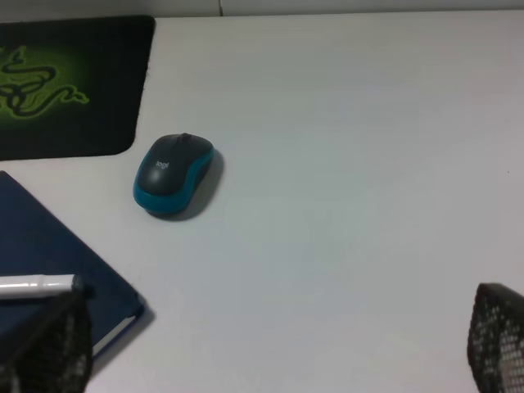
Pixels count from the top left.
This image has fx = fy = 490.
Planning a pinch grasp: is the mouse narrower than the 5 inches finger gap? Write 1 for yes and 0 for no.
=> 1
Measure the straight-line distance from the notebook @ (48, 263) to the mouse @ (173, 173). Measure in inches. Leave out the unit.
=> 5.0
How long is the mouse, as best you can tell (inches)? Leave out the unit.
=> 3.3
distance from camera to the notebook (inches)? Leave out the unit.
=> 16.3
what depth is the mouse at
Measure in inches. Leave out the unit.
=> 17.0
